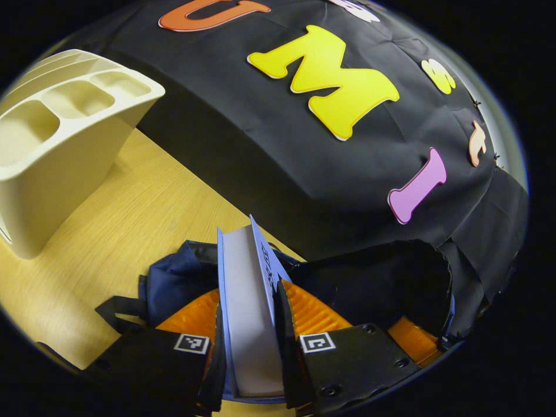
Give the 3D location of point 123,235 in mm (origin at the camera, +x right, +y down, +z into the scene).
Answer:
(-213, 43, 193)

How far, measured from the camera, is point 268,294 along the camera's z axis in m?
0.111

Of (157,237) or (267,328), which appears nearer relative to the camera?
(267,328)

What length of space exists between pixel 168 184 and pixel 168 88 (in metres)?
0.288

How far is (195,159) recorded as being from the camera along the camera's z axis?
428 millimetres

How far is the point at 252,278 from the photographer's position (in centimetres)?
11.9

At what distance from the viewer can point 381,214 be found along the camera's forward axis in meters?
0.520

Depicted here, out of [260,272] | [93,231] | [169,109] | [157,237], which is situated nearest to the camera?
[260,272]

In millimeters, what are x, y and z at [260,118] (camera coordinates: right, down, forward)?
(-34, -243, 392)

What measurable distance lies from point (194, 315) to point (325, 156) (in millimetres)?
457

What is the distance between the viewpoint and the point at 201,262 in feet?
0.715

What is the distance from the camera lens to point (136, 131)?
0.350 m

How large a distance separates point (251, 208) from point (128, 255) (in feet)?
1.216

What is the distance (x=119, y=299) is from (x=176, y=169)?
1.218 feet

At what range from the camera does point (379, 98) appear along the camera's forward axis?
1.213 feet

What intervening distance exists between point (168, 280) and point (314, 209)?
42.1 centimetres

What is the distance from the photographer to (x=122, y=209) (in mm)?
214

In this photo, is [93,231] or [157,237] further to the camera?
[157,237]

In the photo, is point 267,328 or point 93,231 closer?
point 267,328

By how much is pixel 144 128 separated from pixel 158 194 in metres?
0.252

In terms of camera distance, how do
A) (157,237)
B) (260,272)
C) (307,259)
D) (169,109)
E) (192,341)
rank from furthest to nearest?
(307,259) → (169,109) → (157,237) → (260,272) → (192,341)

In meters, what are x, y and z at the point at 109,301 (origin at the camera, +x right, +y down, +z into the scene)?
(-0.172, 0.114, 0.109)

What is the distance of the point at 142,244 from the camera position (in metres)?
0.211
